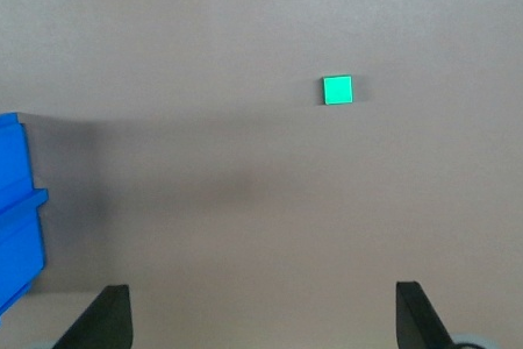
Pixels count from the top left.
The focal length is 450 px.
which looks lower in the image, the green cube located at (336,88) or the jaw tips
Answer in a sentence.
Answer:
The jaw tips are lower in the image.
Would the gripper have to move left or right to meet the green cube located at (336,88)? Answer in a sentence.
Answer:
Horizontally, the green cube located at (336,88) is offset from the gripper to the right.
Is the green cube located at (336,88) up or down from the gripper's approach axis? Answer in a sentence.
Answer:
In the gripper's frame, pointing straight at the green cube located at (336,88) requires the gripper to move up.
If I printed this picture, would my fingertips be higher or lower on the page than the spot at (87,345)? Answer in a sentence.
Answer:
In the picture, the fingertips appear higher than the spot at (87,345).
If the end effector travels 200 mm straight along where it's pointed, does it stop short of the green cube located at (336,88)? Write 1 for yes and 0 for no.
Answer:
1
